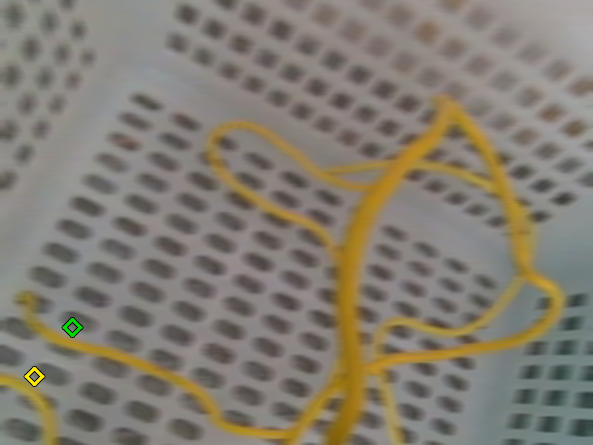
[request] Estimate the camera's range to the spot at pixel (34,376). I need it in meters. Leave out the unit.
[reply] 0.202
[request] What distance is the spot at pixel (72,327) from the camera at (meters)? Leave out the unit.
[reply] 0.210
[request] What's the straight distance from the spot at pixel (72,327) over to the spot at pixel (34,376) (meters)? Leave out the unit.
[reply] 0.019
